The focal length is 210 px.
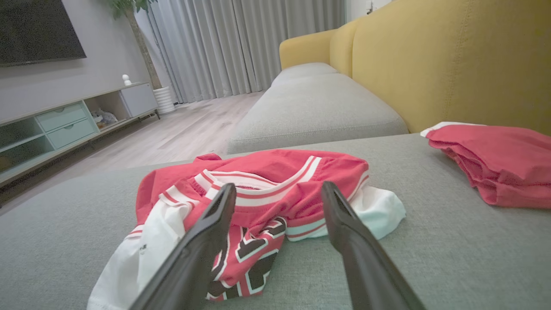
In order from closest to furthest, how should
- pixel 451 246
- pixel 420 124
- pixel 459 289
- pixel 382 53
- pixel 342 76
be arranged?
pixel 459 289, pixel 451 246, pixel 420 124, pixel 382 53, pixel 342 76

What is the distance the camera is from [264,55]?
3.348 metres

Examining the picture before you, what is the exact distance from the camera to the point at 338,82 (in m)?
1.131

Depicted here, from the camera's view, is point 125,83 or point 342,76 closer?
point 342,76

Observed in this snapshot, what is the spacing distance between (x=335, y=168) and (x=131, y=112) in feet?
9.442

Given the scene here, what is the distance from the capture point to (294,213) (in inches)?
7.73

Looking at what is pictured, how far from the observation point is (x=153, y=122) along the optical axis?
2819 millimetres

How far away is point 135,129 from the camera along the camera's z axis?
2.615m

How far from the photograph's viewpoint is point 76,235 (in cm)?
28.3

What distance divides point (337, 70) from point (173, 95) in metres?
3.125

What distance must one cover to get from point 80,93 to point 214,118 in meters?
1.438

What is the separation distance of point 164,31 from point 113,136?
199.1 cm

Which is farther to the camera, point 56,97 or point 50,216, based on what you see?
point 56,97

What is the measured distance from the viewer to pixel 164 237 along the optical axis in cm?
16.5

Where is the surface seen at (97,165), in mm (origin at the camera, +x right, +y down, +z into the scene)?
(-1449, -51, 1698)

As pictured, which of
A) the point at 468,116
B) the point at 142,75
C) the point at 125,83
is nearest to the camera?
the point at 468,116

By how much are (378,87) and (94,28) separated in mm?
3244

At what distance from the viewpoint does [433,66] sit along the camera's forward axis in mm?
503

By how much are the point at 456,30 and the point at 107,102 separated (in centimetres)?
306.2

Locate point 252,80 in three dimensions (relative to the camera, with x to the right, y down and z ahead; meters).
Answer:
(-0.382, -1.532, 3.551)

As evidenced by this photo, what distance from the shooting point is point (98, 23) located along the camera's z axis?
7.995 feet

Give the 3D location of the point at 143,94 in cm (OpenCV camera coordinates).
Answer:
(-164.0, -95.7, 259.8)

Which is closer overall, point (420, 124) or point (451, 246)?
point (451, 246)
